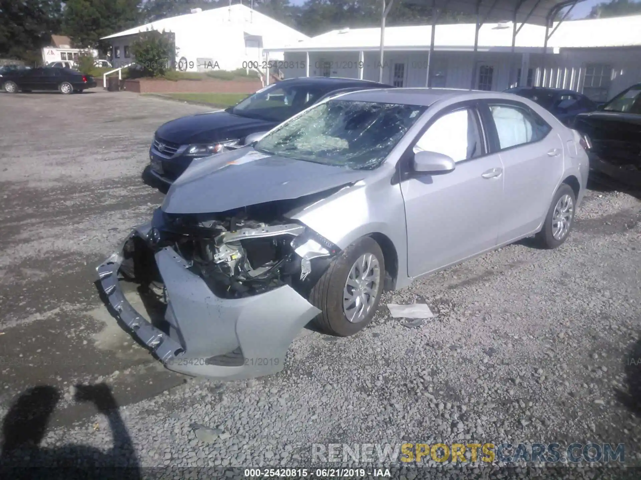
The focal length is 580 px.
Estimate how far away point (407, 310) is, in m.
4.812
